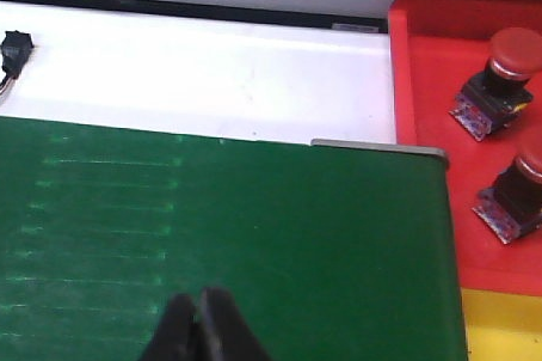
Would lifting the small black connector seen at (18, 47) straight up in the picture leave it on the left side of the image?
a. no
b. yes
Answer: b
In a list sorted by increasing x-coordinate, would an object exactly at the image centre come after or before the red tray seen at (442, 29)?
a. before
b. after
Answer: a
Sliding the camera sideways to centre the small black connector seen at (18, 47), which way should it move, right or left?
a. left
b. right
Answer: a
